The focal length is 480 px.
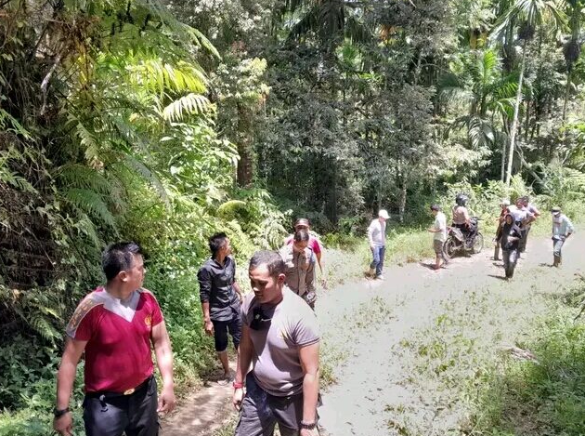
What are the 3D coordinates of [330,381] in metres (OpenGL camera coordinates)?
(0.45, -1.97, -5.87)

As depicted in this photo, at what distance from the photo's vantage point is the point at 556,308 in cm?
801

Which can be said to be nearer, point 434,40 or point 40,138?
point 40,138

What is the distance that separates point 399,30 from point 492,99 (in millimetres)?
7879

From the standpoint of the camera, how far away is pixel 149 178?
5.20 meters

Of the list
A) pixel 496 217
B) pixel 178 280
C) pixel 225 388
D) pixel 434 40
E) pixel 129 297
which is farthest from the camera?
pixel 496 217

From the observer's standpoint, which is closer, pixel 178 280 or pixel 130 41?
pixel 130 41

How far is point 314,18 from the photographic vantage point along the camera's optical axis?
13897 mm

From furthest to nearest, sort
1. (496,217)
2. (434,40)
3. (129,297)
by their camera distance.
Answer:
(496,217)
(434,40)
(129,297)

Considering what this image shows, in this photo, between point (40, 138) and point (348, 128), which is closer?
point (40, 138)

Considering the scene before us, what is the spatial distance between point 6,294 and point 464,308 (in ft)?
23.3

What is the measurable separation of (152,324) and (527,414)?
4035 millimetres

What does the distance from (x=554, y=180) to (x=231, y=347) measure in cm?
1910

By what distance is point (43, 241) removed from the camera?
4798 millimetres

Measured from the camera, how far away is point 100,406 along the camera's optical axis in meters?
2.91

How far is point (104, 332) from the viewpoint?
2.88 m

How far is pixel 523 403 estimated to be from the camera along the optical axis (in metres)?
5.16

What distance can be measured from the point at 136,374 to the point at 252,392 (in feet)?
2.48

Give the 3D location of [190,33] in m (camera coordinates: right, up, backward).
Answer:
(-1.19, 2.16, -5.64)

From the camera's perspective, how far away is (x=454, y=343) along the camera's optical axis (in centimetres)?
678

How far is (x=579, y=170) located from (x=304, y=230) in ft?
71.2

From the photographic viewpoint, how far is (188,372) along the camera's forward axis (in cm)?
569

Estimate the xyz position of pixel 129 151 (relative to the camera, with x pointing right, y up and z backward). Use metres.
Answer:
(-2.12, 0.86, -6.31)
